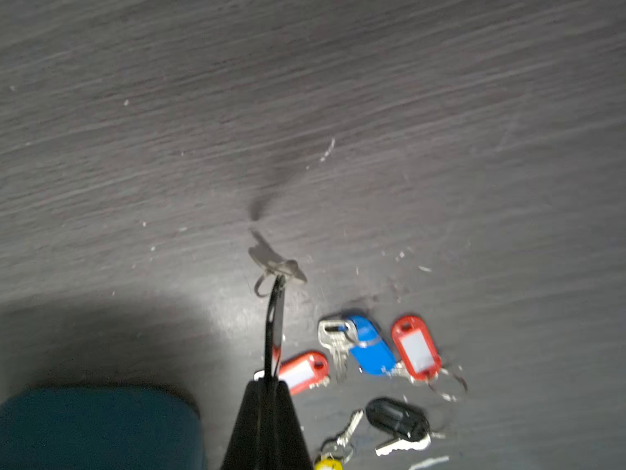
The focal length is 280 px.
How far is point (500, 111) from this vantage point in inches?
6.01

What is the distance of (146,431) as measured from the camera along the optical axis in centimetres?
15.2

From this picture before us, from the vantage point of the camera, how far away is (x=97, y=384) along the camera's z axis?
0.18m

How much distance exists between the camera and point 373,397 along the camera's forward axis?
209 millimetres

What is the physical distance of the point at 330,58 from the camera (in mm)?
134

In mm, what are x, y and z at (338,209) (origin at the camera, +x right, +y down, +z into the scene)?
(13, -13, 159)

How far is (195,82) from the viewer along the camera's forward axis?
12.9 centimetres

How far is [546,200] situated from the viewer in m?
0.17

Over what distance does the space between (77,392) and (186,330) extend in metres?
0.09

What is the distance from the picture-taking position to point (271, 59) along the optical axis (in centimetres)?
13.0

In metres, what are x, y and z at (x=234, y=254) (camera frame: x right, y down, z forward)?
(-0.047, 0.011, 0.160)

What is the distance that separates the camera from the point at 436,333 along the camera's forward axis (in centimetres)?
19.5

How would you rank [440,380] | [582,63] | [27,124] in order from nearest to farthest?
[27,124], [582,63], [440,380]

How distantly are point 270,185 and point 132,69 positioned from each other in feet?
0.28

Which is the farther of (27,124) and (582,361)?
(582,361)

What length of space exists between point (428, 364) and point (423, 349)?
13 mm

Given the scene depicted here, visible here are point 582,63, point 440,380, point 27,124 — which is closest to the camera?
point 27,124

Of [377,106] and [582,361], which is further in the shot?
[582,361]

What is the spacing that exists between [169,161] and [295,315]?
0.11 meters

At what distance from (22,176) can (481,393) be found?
1.051 feet

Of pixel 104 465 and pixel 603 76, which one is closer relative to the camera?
pixel 104 465

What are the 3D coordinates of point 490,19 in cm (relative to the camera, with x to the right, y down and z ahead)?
(7.9, -9.1, 13.8)

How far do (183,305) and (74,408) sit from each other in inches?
3.60
